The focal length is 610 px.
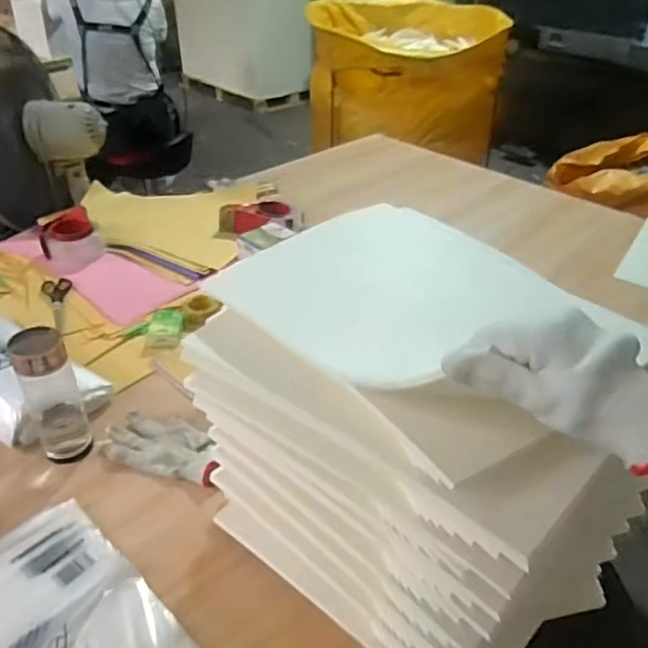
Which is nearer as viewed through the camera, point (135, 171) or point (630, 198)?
point (630, 198)

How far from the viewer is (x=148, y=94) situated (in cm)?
238.5

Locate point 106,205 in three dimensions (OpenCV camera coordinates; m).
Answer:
(-0.480, -0.260, 1.386)

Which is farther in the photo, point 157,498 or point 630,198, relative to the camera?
point 630,198

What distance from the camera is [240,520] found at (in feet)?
2.37

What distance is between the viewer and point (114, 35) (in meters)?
2.21

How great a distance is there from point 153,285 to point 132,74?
56.36 inches

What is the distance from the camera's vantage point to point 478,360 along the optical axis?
1.192 feet

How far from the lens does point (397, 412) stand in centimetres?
45.3

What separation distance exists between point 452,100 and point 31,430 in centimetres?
189.9

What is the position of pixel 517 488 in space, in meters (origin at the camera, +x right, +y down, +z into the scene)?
(0.129, 0.109, 0.399)

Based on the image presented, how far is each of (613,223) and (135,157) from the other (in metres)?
1.80

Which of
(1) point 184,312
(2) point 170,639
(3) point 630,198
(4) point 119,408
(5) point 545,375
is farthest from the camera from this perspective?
(3) point 630,198

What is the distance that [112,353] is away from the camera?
1.03m

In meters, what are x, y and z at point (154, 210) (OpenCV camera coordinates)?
(-0.378, -0.253, 1.402)

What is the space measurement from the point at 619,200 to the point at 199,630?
5.636 feet

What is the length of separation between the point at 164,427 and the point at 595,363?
0.68m

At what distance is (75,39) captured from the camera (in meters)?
2.26

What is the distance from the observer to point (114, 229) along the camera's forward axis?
1293 millimetres

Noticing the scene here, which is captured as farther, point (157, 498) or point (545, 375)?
point (157, 498)

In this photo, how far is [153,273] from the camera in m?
1.20

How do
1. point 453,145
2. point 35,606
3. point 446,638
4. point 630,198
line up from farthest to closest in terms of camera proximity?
point 453,145
point 630,198
point 35,606
point 446,638

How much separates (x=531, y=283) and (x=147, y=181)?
2.25 m
